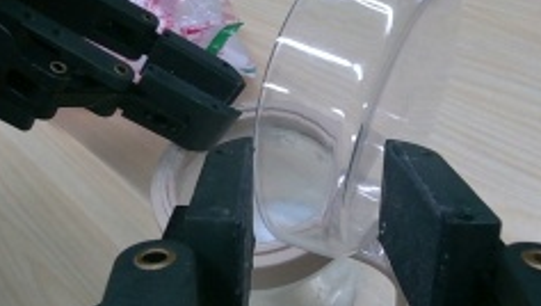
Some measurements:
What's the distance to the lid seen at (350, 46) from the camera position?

9.8 cm.

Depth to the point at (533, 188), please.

27.8 cm.

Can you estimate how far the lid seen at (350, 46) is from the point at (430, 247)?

4.2 cm.

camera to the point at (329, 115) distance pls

9.9 cm.

